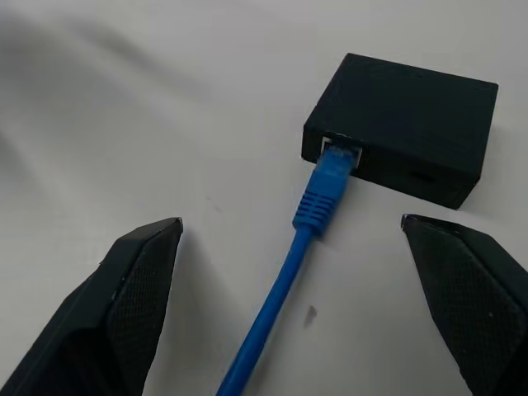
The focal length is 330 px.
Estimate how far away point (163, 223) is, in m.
0.09
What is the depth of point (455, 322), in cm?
7.2
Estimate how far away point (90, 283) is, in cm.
6.2
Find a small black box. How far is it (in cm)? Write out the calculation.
Location: (421, 152)
Opposite edges: (312, 112), (485, 148)
Span in the image = sqrt((485 - 312)^2 + (148 - 112)^2) = 177 px
Physical span ≈ 5.6 cm
Depth = focal length * physical span / span in the image = 330 * 5.6 / 177 = 10.4 cm
